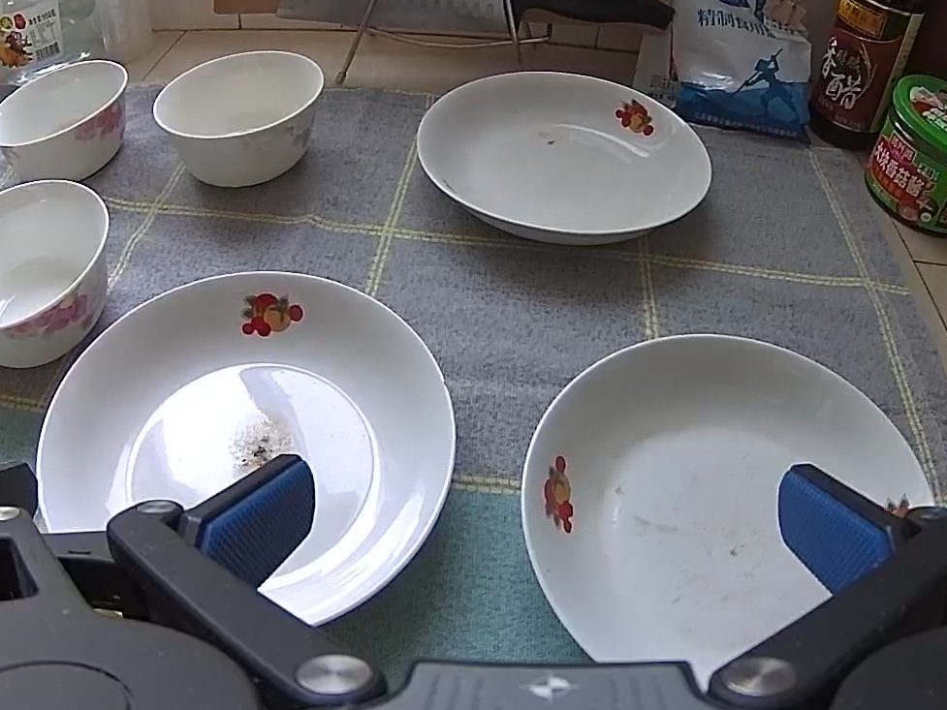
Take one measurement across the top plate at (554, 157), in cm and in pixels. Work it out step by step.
Actual span ≈ 18.3 cm
Edge pixels: (418, 148), (711, 167)
Span in the image = √((711 − 418)² + (167 − 148)²) = 294 px
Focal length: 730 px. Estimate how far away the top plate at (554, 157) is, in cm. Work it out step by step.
Distance = focal length × actual span ÷ span in the image = 730 × 18.3 ÷ 294 = 45.4 cm
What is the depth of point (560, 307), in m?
0.39
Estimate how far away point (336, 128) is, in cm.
48.3
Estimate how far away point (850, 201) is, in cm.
49.0
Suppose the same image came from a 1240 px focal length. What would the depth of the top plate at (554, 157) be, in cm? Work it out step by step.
Distance = focal length × actual span ÷ span in the image = 1240 × 18.3 ÷ 294 = 77.2 cm
